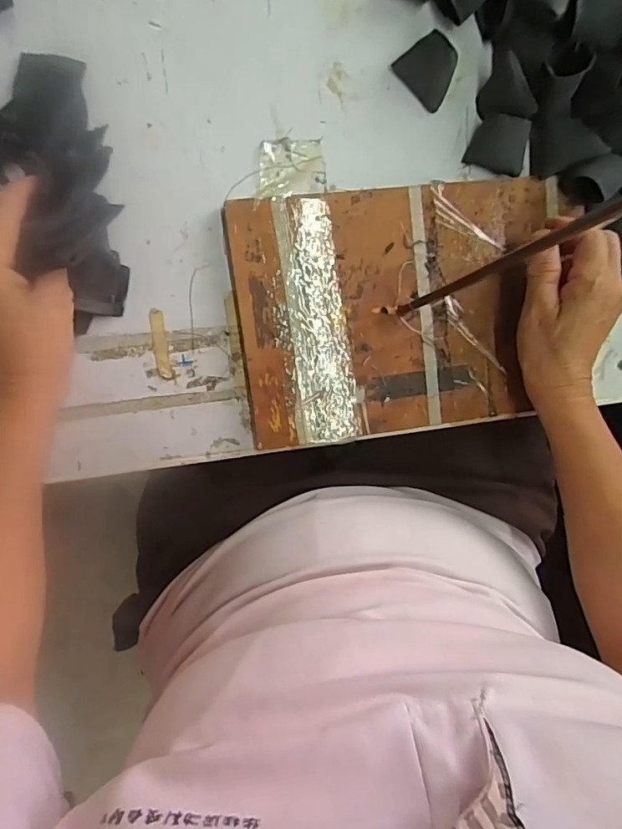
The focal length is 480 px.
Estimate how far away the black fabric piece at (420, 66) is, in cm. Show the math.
Edges: (396, 59), (439, 108)
Physical span ≈ 4.6 cm
Span in pixels = √((439 − 396)² + (108 − 59)²) = 65 px
Depth = focal length × physical span ÷ span in pixels = 480 × 4.6 ÷ 65 = 34.0 cm
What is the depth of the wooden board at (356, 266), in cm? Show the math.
Edges: (222, 208), (562, 205)
Physical span ≈ 25.2 cm
Span in pixels = √((562 − 222)² + (208 − 205)²) = 340 px
Depth = focal length × physical span ÷ span in pixels = 480 × 25.2 ÷ 340 = 35.6 cm
